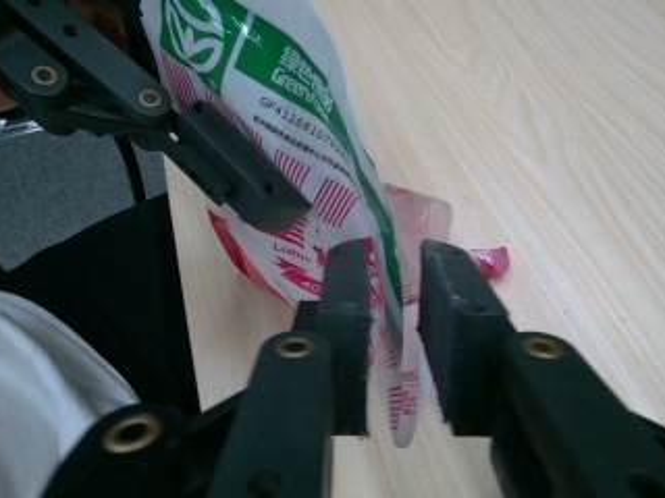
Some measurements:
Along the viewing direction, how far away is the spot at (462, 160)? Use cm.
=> The spot at (462, 160) sits about 29.2 cm away.
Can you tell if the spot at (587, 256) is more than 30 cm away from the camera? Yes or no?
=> No
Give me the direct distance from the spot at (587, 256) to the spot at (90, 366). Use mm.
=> Looks like 320 mm.
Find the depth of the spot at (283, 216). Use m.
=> That's 0.147 m.
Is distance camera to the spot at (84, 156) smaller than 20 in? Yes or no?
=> No
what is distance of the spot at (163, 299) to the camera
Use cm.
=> The depth is 35.5 cm.
